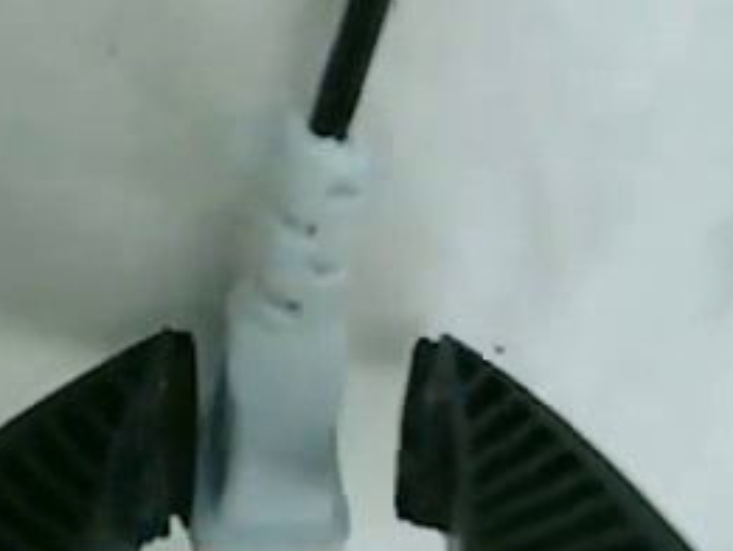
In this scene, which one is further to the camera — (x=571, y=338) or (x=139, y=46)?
(x=571, y=338)

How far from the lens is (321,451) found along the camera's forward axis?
0.419 feet

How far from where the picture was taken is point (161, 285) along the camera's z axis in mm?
127

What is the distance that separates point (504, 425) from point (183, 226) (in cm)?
3.5

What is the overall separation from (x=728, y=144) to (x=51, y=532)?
0.225ft

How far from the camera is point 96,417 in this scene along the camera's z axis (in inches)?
4.60

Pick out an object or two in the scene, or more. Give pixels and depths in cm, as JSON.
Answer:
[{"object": "white plug", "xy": [271, 468], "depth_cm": 12.8}]

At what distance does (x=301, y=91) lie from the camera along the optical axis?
11.2 centimetres

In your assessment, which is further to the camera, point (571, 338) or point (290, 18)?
point (571, 338)

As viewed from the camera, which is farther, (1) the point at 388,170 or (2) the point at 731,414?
(2) the point at 731,414

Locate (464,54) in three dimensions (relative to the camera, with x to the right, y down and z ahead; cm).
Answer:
(0.8, -1.9, 11.1)

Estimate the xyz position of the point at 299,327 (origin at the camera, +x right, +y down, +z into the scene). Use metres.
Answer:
(-0.007, 0.005, 0.124)

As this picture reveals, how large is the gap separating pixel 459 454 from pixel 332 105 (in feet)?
0.106

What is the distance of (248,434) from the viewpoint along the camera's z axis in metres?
0.127

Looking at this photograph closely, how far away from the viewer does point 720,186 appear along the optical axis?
4.83 inches

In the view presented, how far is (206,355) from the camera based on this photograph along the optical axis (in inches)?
5.21

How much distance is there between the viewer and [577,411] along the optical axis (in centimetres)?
14.3

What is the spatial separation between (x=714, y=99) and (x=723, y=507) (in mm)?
59
